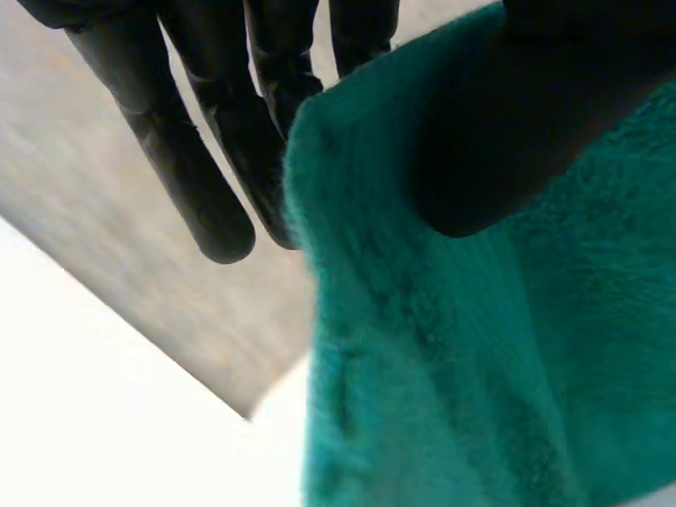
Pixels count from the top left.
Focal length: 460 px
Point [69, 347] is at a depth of 588 mm.
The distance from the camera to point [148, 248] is 732 mm.
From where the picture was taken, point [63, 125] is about 678 mm away.
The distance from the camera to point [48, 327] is 596 mm.
